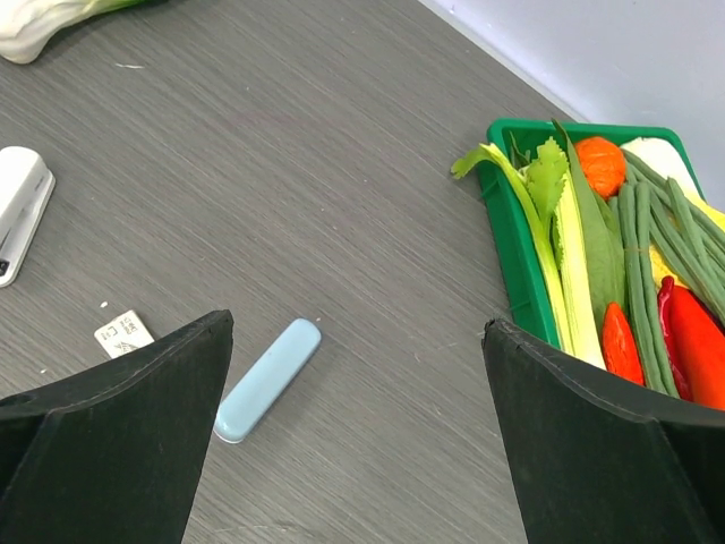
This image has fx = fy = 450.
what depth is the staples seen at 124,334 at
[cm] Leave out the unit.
33.4
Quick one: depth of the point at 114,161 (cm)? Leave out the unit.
39.3
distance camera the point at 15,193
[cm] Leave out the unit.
32.8
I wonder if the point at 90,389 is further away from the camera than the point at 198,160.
Nope
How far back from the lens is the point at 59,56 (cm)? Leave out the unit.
41.3
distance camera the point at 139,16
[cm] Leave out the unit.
45.0
